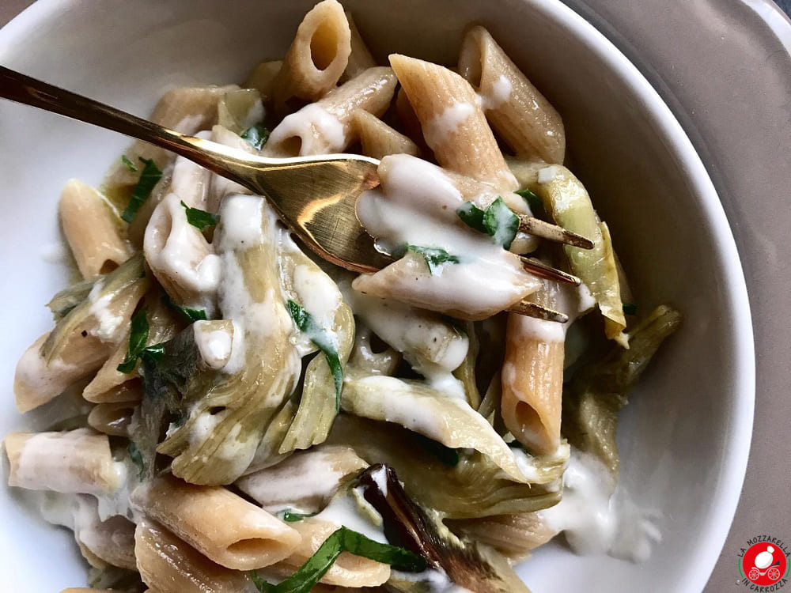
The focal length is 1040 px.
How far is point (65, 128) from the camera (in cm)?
22.9
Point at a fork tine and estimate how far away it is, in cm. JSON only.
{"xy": [553, 232], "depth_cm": 20.3}
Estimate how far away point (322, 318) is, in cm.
20.5
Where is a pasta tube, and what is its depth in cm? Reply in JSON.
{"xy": [534, 378], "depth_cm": 20.6}
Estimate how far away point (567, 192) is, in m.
0.21
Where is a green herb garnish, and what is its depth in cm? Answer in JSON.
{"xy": [320, 343], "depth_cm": 20.4}
